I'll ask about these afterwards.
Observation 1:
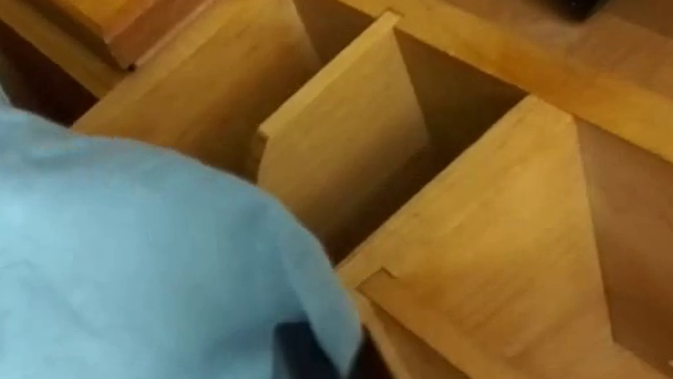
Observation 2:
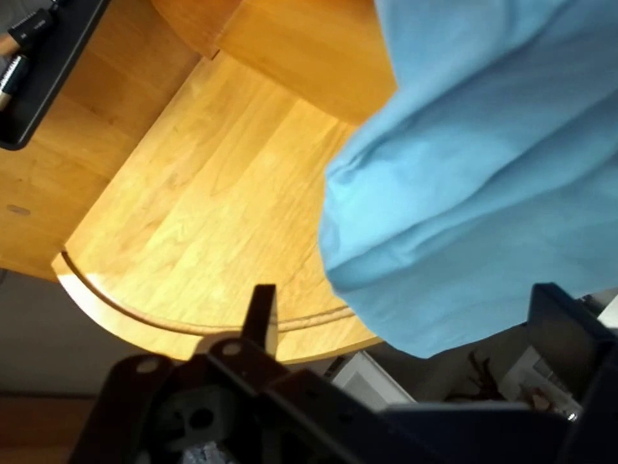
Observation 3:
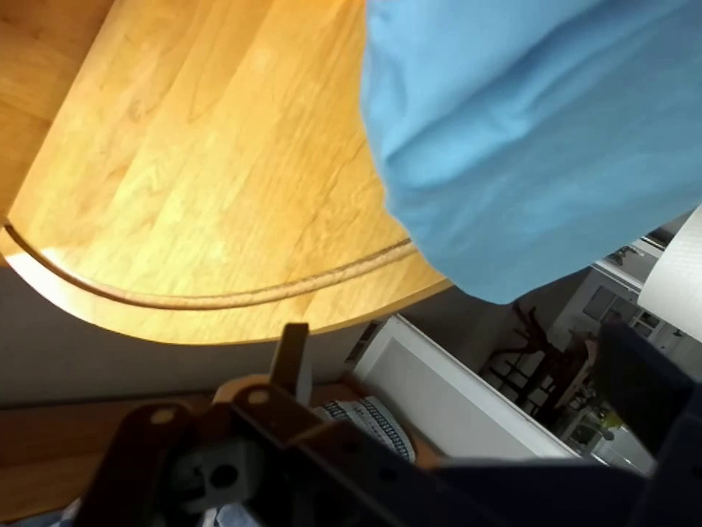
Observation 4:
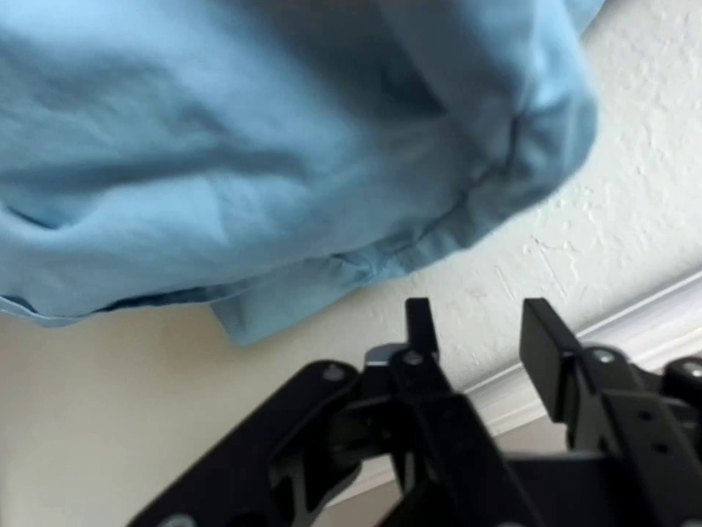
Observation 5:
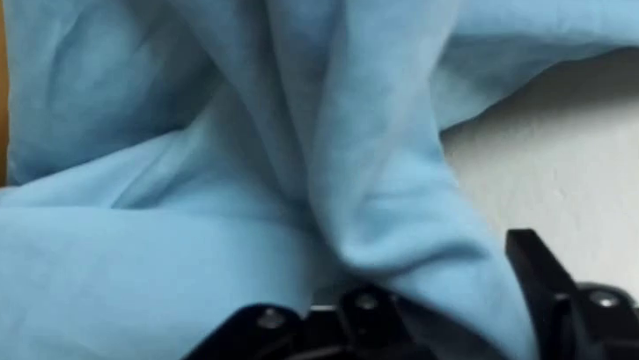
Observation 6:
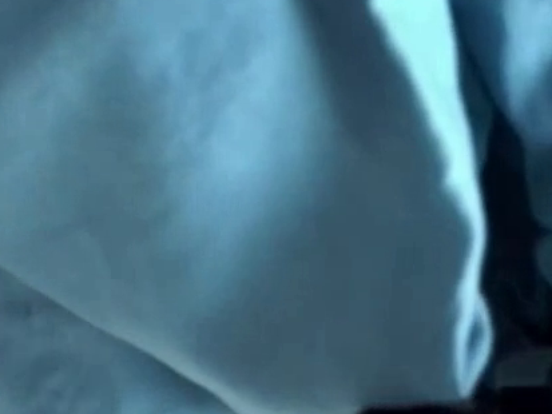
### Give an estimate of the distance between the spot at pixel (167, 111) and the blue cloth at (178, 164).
approx. 0.7 centimetres

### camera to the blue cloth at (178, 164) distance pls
approx. 13.5 centimetres

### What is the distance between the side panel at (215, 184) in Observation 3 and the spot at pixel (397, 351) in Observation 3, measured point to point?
approx. 229.4 centimetres

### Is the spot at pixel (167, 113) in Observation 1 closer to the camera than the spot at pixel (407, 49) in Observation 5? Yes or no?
no

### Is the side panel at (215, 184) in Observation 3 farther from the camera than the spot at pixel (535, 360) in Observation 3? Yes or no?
no

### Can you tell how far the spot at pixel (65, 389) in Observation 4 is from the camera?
approx. 71.4 centimetres

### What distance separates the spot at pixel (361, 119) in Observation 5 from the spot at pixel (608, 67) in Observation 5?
approx. 14.1 centimetres

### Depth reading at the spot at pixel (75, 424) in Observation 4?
approx. 68.3 centimetres

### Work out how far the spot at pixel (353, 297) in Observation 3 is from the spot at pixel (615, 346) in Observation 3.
approx. 13.3 centimetres

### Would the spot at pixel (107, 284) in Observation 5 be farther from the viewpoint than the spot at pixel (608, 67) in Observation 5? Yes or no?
no

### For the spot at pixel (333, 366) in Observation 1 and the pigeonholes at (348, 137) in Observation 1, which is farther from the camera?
the pigeonholes at (348, 137) in Observation 1

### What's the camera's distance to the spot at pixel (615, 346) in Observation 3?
approx. 14.7 centimetres

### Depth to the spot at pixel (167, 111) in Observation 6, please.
approx. 13.3 centimetres

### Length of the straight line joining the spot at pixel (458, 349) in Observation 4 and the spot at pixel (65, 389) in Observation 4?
approx. 61.2 centimetres

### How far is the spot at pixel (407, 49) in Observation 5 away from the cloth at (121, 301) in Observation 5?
approx. 9.8 centimetres

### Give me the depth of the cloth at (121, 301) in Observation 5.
approx. 16.4 centimetres

